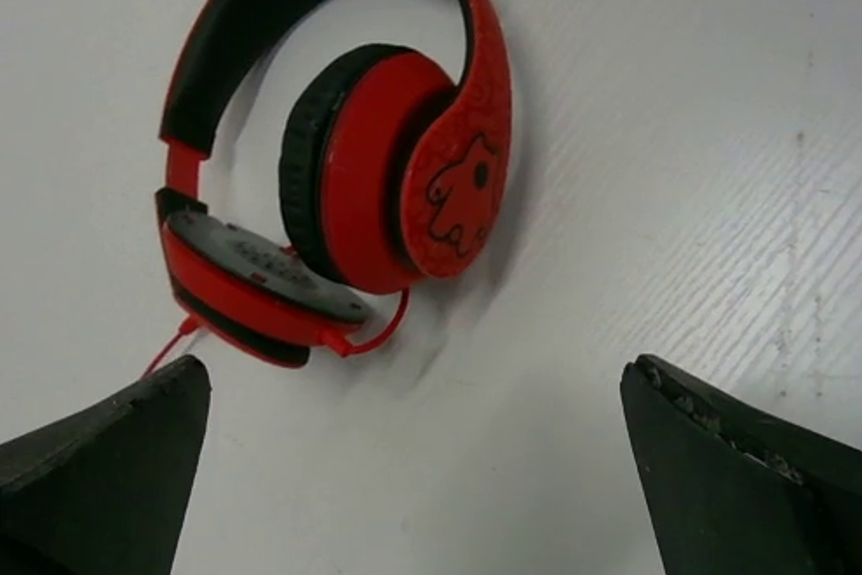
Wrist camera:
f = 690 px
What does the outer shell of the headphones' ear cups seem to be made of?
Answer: Hard plastic
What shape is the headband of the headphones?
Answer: It is a curved arch.
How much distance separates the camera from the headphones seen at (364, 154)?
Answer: about 8.4 inches
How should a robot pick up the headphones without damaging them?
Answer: Grip them gently by the padded headband and avoid pulling on the thin cable or the exposed inside of the ear cup.
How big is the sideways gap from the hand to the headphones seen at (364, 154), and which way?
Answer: left 0.6 inches
